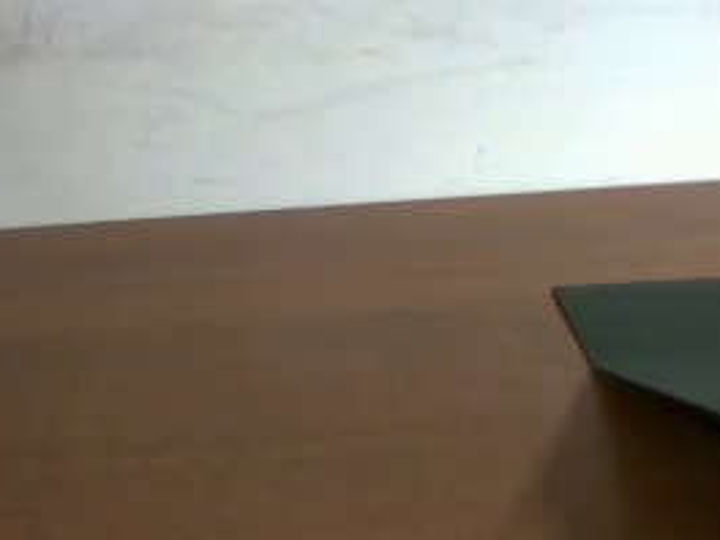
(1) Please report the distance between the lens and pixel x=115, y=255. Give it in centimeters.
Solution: 55.7 centimeters
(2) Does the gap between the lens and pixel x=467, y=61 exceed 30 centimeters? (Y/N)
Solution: Y
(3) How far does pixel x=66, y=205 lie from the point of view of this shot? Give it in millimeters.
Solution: 591 millimeters
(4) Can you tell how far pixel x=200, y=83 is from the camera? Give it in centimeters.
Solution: 56.8 centimeters
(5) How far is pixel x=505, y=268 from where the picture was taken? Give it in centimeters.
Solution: 52.8 centimeters
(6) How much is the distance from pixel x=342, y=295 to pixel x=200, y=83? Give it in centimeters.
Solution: 17.3 centimeters
